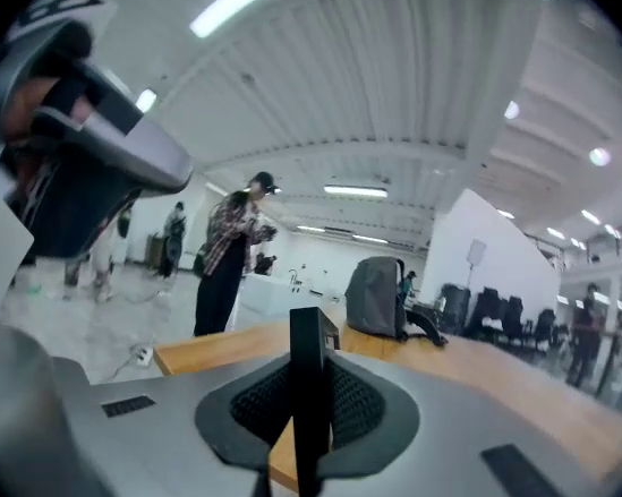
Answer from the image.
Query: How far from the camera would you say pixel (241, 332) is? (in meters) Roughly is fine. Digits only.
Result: 0.35
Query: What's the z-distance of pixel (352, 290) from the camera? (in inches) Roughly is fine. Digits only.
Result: 24
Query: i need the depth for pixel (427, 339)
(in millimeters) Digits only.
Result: 565
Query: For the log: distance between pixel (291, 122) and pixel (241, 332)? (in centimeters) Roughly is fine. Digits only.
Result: 280
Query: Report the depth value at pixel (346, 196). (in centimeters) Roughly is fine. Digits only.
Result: 403
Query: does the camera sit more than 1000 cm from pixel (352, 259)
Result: Nope.
